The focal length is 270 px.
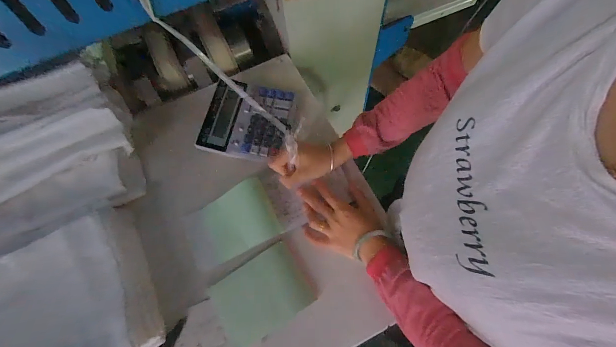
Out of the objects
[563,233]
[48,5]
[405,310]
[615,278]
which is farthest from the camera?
[48,5]

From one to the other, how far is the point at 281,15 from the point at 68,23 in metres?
0.344

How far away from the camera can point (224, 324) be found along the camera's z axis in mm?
412

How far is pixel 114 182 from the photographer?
48.6 cm

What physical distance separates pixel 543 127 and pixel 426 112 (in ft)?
0.816

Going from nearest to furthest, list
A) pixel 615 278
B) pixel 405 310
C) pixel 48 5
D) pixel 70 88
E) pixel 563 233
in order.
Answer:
1. pixel 615 278
2. pixel 563 233
3. pixel 405 310
4. pixel 48 5
5. pixel 70 88

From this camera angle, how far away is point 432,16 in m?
0.985

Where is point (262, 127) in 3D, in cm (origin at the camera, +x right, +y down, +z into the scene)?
(-8.6, -8.6, 50.4)

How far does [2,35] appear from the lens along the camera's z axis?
1.244ft

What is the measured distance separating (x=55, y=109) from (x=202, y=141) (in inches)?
9.94

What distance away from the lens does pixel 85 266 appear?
1.322ft

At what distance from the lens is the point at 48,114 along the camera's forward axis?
46.4 centimetres

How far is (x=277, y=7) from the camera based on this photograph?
524 mm

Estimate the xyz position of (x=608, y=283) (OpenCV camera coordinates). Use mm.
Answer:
(158, 58, 141)

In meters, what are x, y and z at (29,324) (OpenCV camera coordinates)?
(-0.392, 0.212, 0.377)

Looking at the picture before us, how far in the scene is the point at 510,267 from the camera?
183mm

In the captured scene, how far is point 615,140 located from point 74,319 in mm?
590

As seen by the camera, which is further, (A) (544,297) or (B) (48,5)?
(B) (48,5)

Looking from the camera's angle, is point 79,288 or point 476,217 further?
point 79,288

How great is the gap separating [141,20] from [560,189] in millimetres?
569

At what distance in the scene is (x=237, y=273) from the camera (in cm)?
43.4

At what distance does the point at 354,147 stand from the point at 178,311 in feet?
1.232

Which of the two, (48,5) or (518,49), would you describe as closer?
(518,49)
